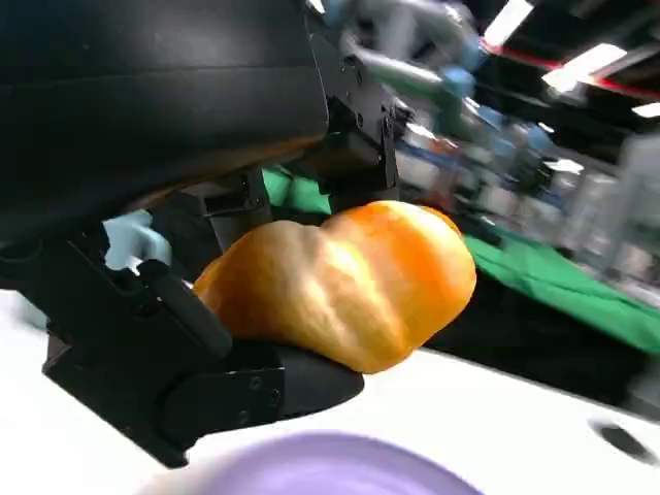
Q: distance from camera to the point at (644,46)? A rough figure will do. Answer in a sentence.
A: The camera is separated from the point at (644,46) by 316 cm.
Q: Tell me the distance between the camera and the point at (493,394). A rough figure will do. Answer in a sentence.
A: The distance from the camera to the point at (493,394) is 46 cm.
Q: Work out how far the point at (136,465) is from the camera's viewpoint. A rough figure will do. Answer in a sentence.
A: The distance between the lens and the point at (136,465) is 22 cm.
